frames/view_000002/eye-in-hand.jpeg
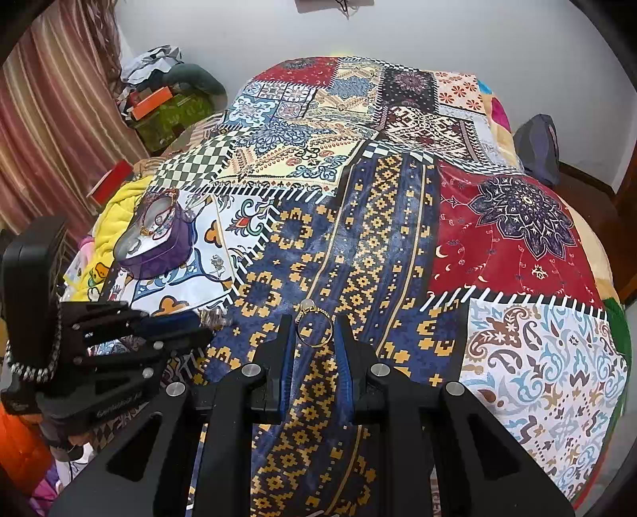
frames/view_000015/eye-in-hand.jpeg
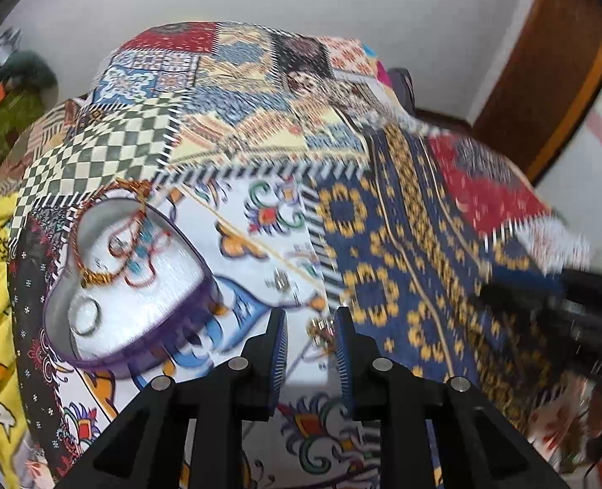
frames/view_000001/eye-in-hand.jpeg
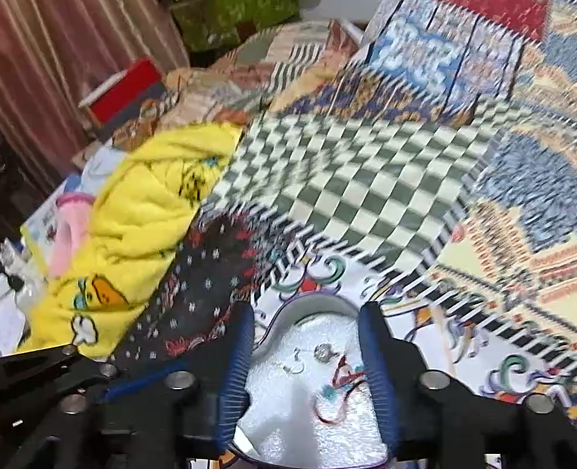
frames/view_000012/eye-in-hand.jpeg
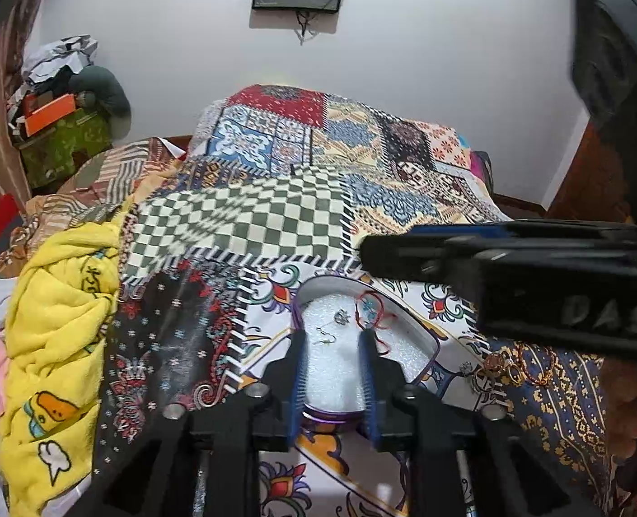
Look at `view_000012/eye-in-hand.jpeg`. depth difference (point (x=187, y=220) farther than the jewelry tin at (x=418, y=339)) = 12.1 cm.
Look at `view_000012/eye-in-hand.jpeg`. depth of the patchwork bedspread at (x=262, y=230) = 24.5 cm.
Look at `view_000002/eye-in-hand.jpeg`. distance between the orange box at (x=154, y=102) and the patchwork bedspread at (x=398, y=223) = 165.9 cm.
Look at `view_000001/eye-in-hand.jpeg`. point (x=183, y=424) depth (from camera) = 6.5 cm.
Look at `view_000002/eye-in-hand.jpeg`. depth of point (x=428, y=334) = 12.6 cm.
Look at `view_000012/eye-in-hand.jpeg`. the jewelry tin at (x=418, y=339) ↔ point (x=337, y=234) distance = 13.2 cm.
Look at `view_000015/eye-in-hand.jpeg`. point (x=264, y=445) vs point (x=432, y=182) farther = Point (x=432, y=182).
